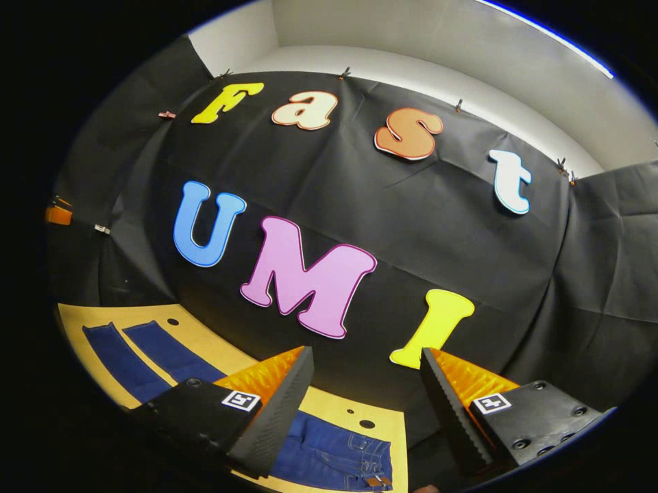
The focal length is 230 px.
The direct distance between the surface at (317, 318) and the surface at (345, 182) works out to 19.2 in.
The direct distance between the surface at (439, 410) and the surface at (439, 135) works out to 33.7 in.
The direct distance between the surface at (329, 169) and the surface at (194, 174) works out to 22.5 in.
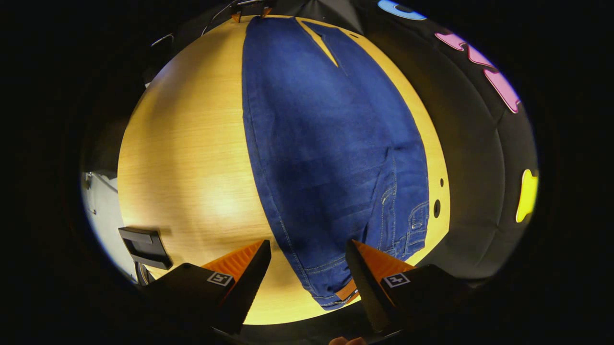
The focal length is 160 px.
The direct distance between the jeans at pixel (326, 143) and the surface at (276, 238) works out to 5.2 in.
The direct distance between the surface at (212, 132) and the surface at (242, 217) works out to 4.2 in.
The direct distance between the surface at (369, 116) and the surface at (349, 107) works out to 1.6 in.
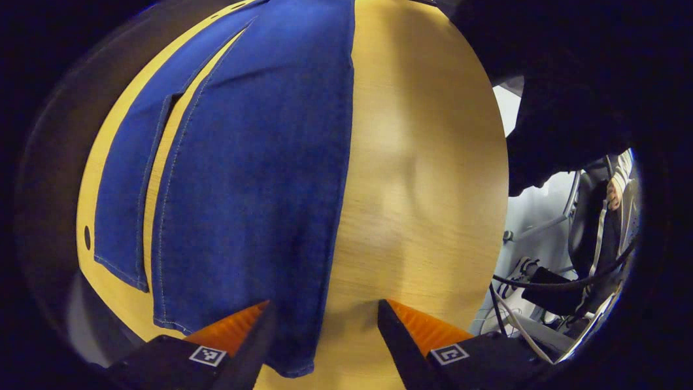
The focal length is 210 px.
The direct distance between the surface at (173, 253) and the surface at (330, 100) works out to 7.0 in.
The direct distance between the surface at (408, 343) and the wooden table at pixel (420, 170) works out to 4.7 in.
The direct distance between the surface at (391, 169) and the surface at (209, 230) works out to 5.3 in.
